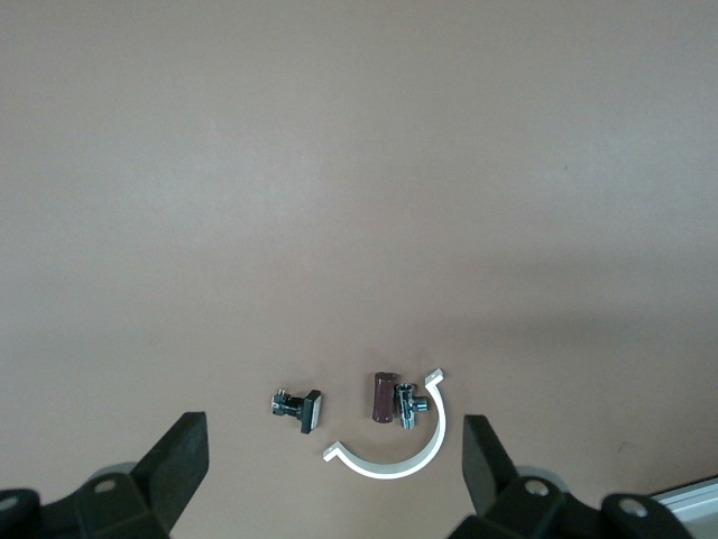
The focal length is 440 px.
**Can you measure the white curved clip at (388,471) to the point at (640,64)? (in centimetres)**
60.7cm

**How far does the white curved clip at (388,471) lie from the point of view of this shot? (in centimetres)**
59.1cm

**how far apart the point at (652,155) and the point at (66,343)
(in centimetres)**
81.9cm

